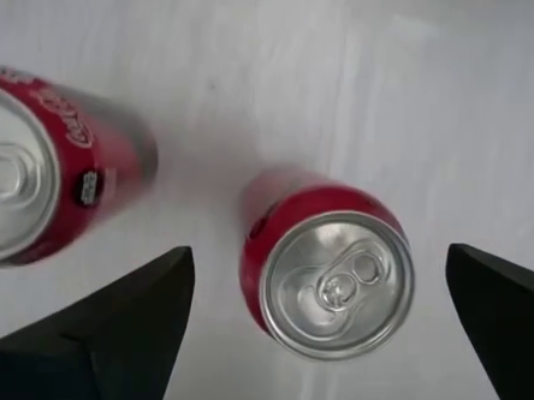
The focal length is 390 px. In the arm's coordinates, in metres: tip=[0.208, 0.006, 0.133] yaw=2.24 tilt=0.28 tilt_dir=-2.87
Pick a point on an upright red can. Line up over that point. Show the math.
Upright red can: pixel (328, 270)
Where the gripper would land: (309, 257)
Offset right in the image: about 0.006 m
Offset up in the image: about -0.005 m
Image right, in the arm's axes = (cos(yaw), sin(yaw)) = (cos(2.24), sin(2.24)) = (-0.620, 0.784)
Image up, in the arm's axes = (-sin(yaw), cos(yaw)) = (-0.784, -0.620)
Move = offset right * image right + offset up * image up = 0.006 * (-0.620, 0.784) + (-0.005) * (-0.784, -0.620) = (0.000, 0.008) m
Goal = tip + move = (0.208, 0.006) + (0.000, 0.008) = (0.208, 0.014) m
Distance to move = sqrt(0.000^2 + 0.008^2) = 0.008 m
Lined up already (within 0.02 m)? 0.008 < 0.02, so yes
